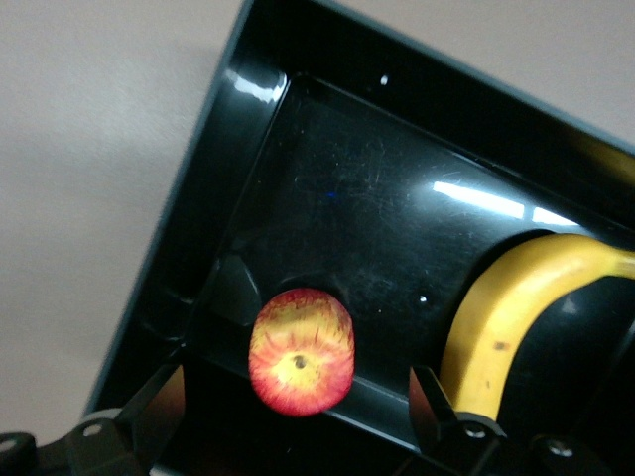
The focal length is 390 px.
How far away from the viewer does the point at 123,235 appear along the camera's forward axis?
0.286m

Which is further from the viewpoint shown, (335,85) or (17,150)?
(17,150)

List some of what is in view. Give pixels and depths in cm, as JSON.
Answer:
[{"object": "apple", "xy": [302, 351], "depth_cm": 22.1}, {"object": "banana", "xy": [495, 328], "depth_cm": 23.9}, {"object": "glossy box floor", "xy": [378, 198], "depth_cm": 27.1}]

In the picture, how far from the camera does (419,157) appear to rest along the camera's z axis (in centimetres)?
26.5

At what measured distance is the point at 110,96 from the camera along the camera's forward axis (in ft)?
0.885

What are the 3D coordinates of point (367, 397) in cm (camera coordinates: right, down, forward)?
(3.6, 11.9, 29.6)

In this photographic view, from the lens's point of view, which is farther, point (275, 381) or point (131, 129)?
point (131, 129)

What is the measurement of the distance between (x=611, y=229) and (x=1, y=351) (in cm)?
47.0

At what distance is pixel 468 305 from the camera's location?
0.260 meters

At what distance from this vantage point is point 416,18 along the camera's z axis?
9.99 inches

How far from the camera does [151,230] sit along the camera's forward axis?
11.20 inches

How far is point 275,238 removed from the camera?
0.279 m

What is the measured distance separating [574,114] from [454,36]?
97 mm

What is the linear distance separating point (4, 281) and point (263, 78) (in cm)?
25.6

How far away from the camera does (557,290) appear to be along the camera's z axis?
23.8 cm

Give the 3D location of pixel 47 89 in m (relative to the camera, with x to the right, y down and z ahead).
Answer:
(-0.194, -0.108, 0.271)

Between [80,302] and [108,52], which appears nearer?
[108,52]

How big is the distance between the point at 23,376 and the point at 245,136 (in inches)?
10.60
